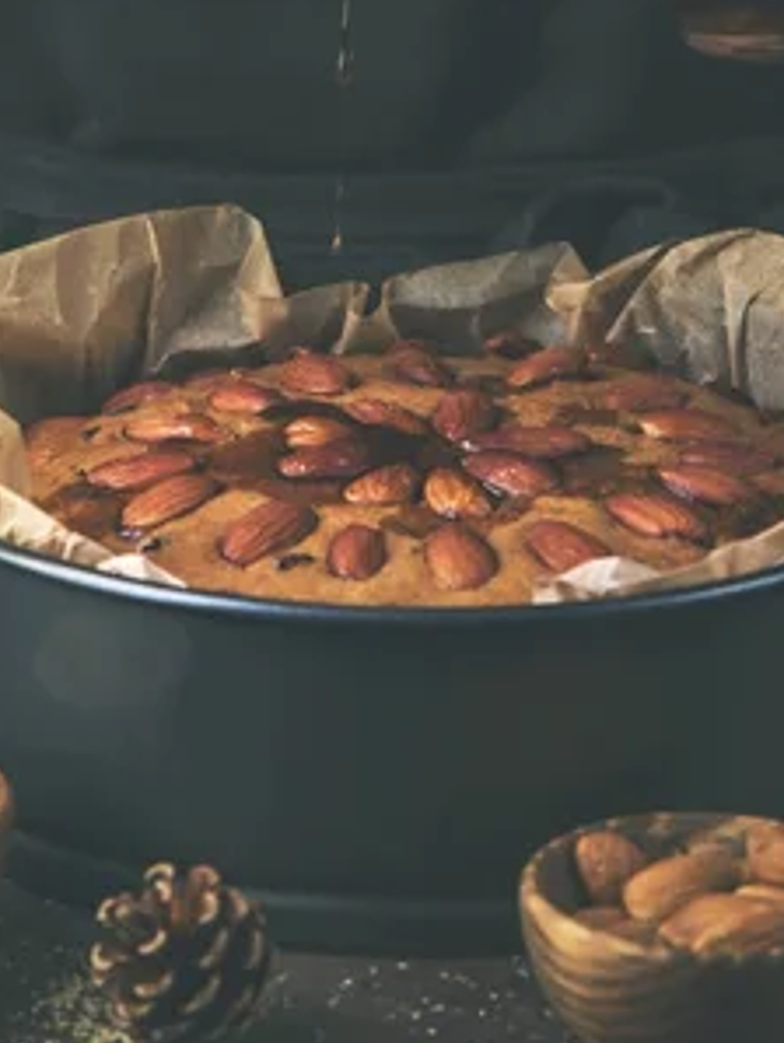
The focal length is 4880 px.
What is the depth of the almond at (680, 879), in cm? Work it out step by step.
Edges: (623, 907), (733, 856)
Physical size ≈ 2.4 cm
Size in the image = √((733 − 623)² + (907 − 856)²) = 121 px
Distance from the camera = focal length × physical size / size in the image = 4880 × 2.4 / 121 = 96.8 cm
